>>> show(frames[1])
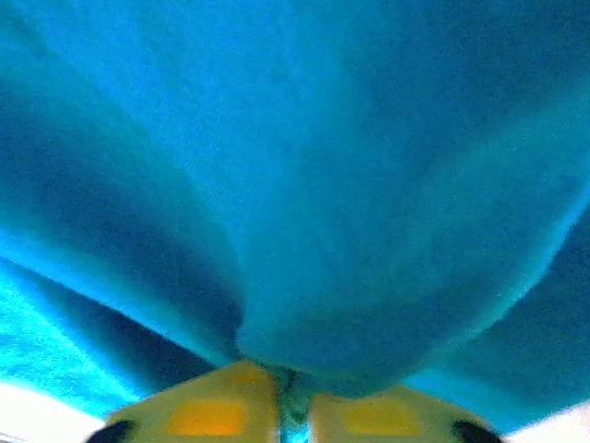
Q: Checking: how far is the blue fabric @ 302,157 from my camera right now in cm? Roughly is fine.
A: 8
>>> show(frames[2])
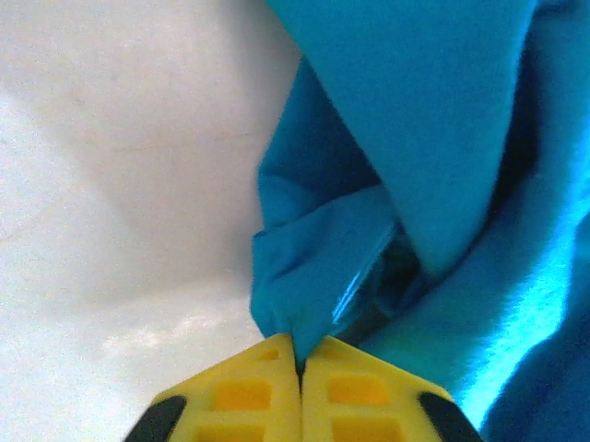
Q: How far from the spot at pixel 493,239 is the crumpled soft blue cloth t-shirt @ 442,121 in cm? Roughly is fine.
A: 4
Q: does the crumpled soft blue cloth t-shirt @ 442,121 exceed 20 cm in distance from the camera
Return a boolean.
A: false
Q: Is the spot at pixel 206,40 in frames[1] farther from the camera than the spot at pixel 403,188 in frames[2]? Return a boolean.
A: false
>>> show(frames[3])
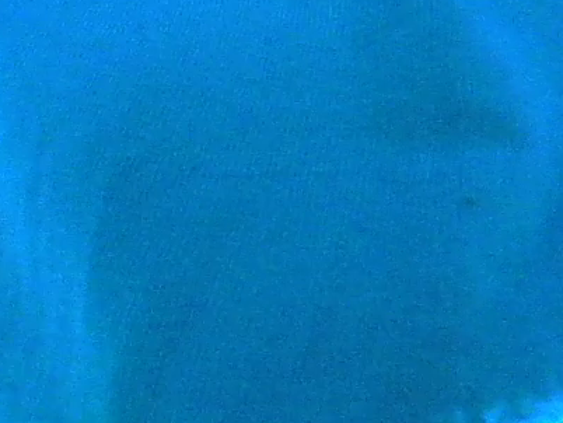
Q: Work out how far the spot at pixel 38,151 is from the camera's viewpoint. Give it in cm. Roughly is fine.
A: 8
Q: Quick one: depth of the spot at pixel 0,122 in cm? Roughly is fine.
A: 8
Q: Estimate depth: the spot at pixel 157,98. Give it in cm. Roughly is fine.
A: 9
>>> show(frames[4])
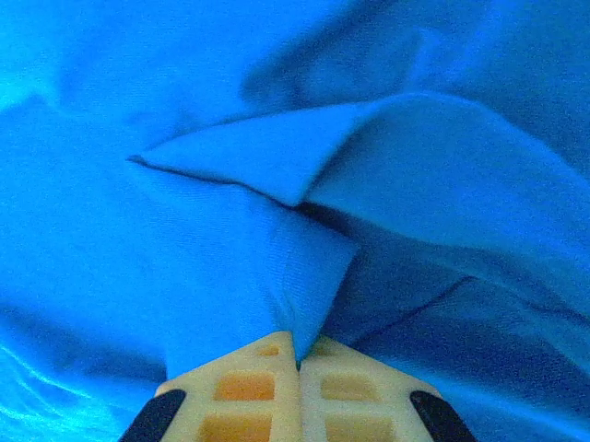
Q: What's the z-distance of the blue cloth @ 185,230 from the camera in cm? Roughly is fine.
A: 11
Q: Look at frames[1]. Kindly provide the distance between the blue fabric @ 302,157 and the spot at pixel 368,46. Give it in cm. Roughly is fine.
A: 2
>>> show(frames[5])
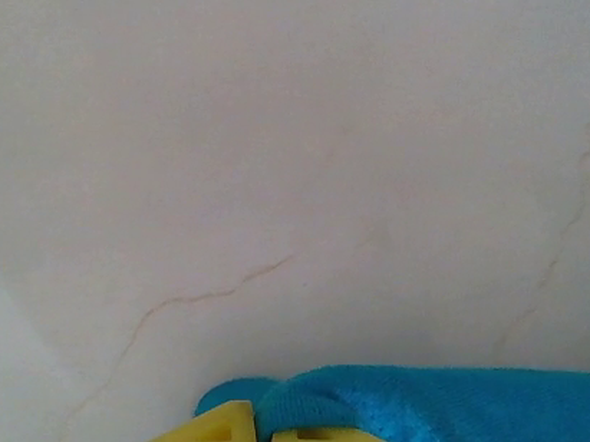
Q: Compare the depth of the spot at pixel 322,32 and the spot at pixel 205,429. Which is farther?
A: spot at pixel 322,32
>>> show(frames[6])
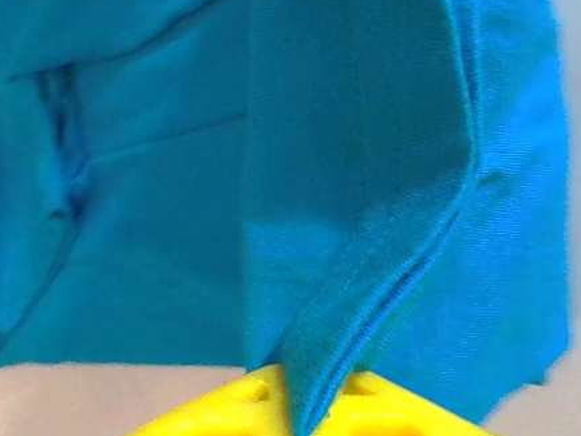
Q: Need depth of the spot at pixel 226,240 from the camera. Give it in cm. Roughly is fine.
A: 25
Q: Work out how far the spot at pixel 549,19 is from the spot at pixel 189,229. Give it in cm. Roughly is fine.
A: 18
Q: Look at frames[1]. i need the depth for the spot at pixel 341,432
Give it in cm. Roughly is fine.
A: 6
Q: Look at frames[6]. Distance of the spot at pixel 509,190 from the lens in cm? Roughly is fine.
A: 14
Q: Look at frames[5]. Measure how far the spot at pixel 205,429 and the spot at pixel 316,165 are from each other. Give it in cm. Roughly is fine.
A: 19
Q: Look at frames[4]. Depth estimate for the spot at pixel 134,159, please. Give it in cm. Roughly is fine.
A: 12
